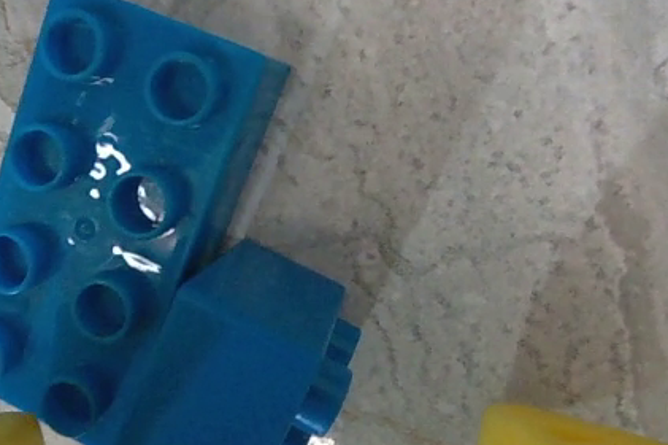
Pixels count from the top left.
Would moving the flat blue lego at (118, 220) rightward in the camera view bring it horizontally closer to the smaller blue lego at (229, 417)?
Yes.
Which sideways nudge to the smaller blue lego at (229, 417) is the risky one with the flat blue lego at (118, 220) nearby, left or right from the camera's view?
Left.
